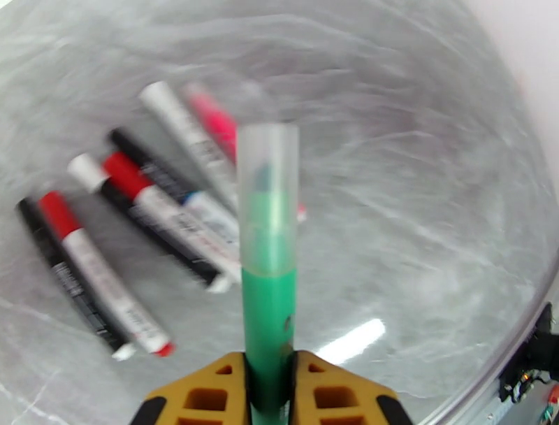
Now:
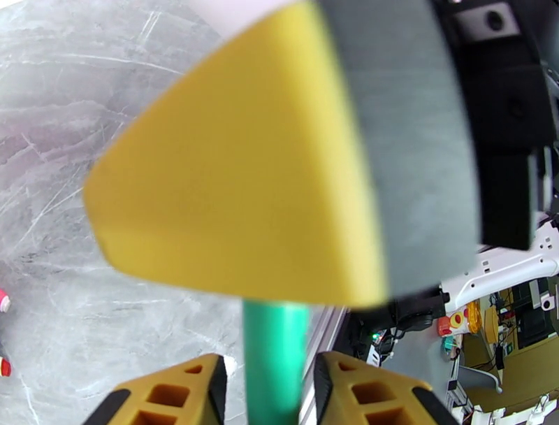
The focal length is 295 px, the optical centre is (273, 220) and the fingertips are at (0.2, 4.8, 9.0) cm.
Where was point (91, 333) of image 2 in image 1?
[373, 277]
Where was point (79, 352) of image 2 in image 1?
[352, 292]
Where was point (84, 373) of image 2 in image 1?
[348, 314]
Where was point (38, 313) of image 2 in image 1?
[327, 238]
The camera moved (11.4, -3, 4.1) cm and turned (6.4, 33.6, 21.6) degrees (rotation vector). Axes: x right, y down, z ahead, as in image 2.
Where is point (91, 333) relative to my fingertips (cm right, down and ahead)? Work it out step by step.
Match in image 1: (373, 277)
Lens distortion: too large to triangulate
Estimated depth ≈ 19.5 cm
Right of the camera ≈ -15.3 cm
Down from the camera ≈ 9.5 cm
From the fingertips = (right, down, depth) - fingertips = (-15.3, 9.5, 19.5) - (0.2, 4.8, 9.0) = (-15.5, 4.7, 10.5) cm
Between the fingers? no
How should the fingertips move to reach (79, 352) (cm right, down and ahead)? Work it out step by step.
Match in image 1: (352, 292)
Lens distortion: too large to triangulate
Estimated depth ≈ 17.9 cm
Right of the camera ≈ -16.0 cm
Down from the camera ≈ 10.9 cm
From the fingertips = (right, down, depth) - fingertips = (-16.0, 10.9, 17.9) - (0.2, 4.8, 9.0) = (-16.2, 6.1, 8.9) cm
Between the fingers? no
